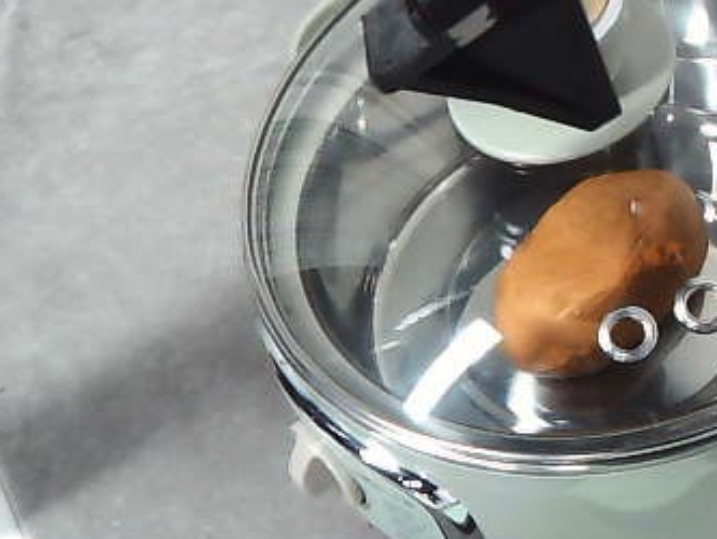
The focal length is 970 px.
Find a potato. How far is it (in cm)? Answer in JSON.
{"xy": [623, 238], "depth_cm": 34.8}
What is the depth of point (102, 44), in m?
0.663
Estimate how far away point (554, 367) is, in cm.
36.5
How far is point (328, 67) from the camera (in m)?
0.385
